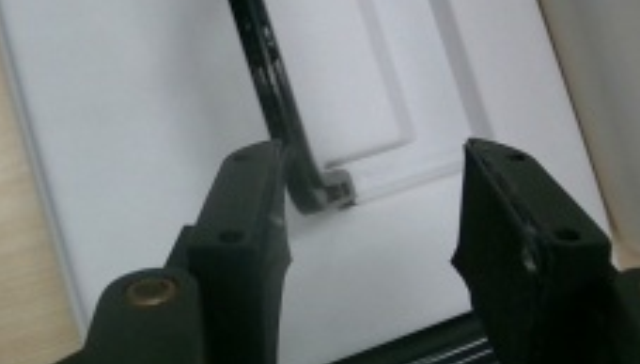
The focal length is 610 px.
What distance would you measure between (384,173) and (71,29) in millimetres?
117

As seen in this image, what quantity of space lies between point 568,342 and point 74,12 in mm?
186

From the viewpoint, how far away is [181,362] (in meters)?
0.06

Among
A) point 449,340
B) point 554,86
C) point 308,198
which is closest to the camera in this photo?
point 308,198

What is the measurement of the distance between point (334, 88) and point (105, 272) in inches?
3.81

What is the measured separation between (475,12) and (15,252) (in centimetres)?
18.0

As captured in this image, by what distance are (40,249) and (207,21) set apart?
96mm

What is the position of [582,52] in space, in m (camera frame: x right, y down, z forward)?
(0.096, -0.048, 0.223)

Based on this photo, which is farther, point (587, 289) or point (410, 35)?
point (410, 35)

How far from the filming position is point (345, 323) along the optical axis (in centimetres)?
20.5

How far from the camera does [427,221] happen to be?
0.21 metres

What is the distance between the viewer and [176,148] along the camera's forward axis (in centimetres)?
20.7

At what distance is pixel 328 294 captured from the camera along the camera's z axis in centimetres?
20.5

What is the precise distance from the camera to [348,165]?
8.16 inches

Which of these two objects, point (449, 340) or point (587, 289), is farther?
point (449, 340)

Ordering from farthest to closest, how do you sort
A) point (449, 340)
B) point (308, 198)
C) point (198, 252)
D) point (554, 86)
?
1. point (554, 86)
2. point (449, 340)
3. point (308, 198)
4. point (198, 252)

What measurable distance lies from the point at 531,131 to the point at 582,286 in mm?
158

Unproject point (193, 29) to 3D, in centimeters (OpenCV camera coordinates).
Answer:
(-4.4, -5.3, 21.0)

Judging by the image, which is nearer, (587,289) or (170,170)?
(587,289)

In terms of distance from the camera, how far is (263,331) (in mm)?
79

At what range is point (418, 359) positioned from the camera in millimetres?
194

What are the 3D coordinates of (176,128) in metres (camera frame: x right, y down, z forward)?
(-0.049, -0.018, 0.208)

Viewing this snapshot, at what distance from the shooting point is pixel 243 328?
0.08 meters
